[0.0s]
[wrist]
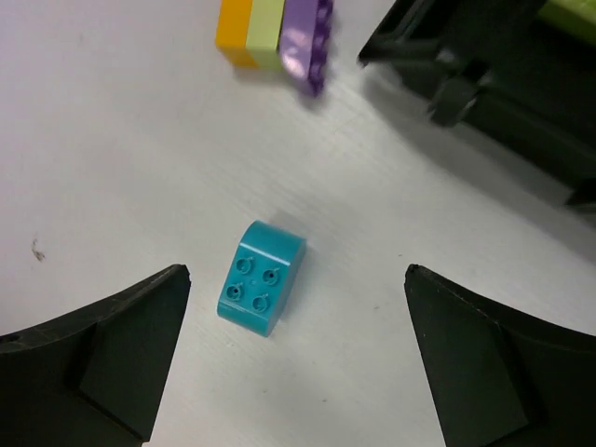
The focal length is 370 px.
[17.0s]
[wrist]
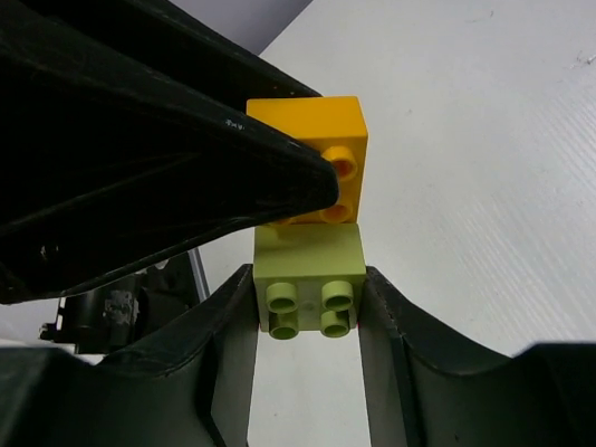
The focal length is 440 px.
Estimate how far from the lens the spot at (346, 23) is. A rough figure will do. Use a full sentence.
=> By my estimate, the spot at (346, 23) is 47 centimetres from the camera.
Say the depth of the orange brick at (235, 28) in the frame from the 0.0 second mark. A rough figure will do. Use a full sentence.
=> Seen from the camera, the orange brick at (235, 28) in the frame from the 0.0 second mark lies at a depth of 21 centimetres.
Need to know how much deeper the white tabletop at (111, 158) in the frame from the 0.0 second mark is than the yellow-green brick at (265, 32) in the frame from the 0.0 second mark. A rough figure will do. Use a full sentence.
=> Relative to the camera, the white tabletop at (111, 158) in the frame from the 0.0 second mark is deeper than the yellow-green brick at (265, 32) in the frame from the 0.0 second mark by 5 centimetres.
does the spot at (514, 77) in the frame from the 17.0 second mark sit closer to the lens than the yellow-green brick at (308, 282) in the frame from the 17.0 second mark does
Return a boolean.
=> False
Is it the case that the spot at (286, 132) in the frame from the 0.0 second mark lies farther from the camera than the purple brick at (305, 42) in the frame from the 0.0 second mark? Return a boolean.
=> True
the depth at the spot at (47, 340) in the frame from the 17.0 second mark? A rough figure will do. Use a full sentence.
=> The spot at (47, 340) in the frame from the 17.0 second mark is at a depth of 38 centimetres.
